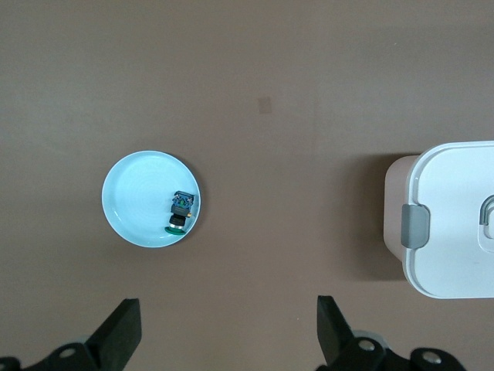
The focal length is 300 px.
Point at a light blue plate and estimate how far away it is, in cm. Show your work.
Pixel: (141, 185)
Opposite edges: (117, 233), (184, 165)
Apparent span = √((184 - 117)² + (233 - 165)²) = 95 px
Actual span ≈ 18.3 cm
Depth = focal length × actual span / apparent span = 300 × 18.3 / 95 = 57.8 cm
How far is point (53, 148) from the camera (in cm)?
56.1
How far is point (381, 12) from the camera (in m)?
0.53
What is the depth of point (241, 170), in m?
0.57
